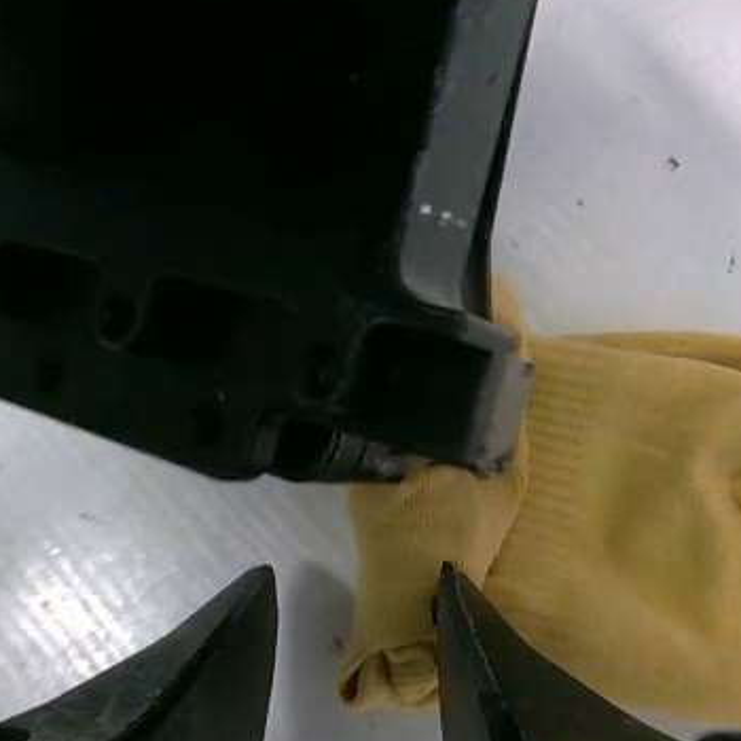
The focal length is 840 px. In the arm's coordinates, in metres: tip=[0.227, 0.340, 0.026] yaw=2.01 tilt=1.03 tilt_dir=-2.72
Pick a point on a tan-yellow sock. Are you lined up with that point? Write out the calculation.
Tan-yellow sock: pixel (708, 536)
Where the gripper would land if lowered vertically: (354, 592)
Gap right in the image ≈ 0.064 m
Gap up in the image ≈ 0.010 m
Image right, in the arm's axes = (cos(yaw), sin(yaw)) = (cos(2.01), sin(2.01)) = (-0.425, 0.905)
Image up, in the arm's axes = (-sin(yaw), cos(yaw)) = (-0.905, -0.425)
Move = gap right × image right + gap up × image up = 0.064 × (-0.425, 0.905) + 0.010 × (-0.905, -0.425) = (-0.036, 0.054) m
New position = tip + move = (0.227, 0.340) + (-0.036, 0.054) = (0.191, 0.394) m
Length of the move = √((-0.036)² + 0.054²) = 0.065 m
Lined up (within 0.02 m)? 0.065 ≥ 0.02, so no
